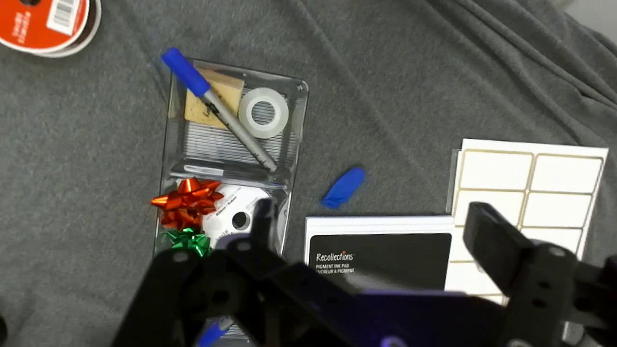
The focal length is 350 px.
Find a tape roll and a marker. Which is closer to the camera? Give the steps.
Tape roll: pixel (262, 94), depth ≈ 36.9 cm
Marker: pixel (172, 57), depth ≈ 29.9 cm
Compare the depths: 29.9 < 36.9
Closer to the camera: marker
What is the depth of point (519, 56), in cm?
42.4
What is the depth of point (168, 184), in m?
0.388
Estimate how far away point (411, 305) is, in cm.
9.2
